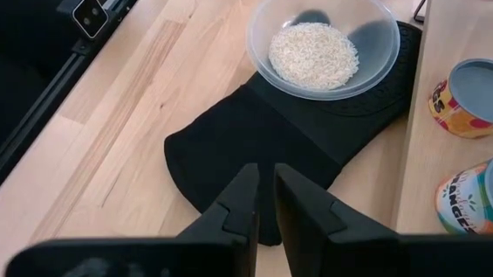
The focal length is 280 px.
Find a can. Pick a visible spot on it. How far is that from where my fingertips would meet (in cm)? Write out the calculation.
Where the fingertips would meet: pixel (269, 178), depth ≈ 10.9 cm
Can: pixel (475, 103), depth ≈ 23.9 cm
Ahead = object depth − fingertip depth = 23.9 − 10.9 = 13.0 cm
Right of the fingertips ≈ 18.9 cm
Down from the fingertips ≈ -4.2 cm
Distance = √(ahead² + right² + down²) = √(13.0² + 18.9² + (-4.2)²) = 23.3 cm
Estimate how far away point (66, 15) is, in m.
0.340
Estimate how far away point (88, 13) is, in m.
0.358
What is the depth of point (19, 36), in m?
0.555
